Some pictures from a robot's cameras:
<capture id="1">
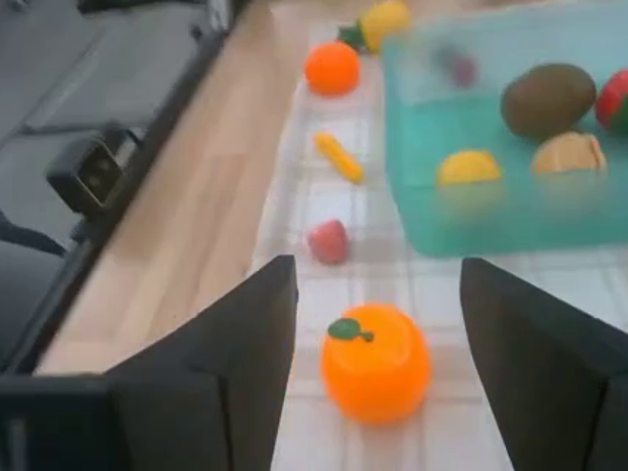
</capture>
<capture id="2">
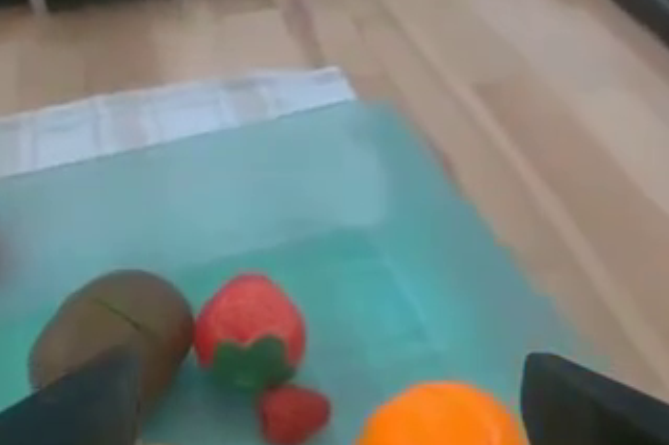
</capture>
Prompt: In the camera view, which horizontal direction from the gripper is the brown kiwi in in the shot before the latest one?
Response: Right.

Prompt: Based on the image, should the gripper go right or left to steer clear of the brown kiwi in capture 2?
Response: Right.

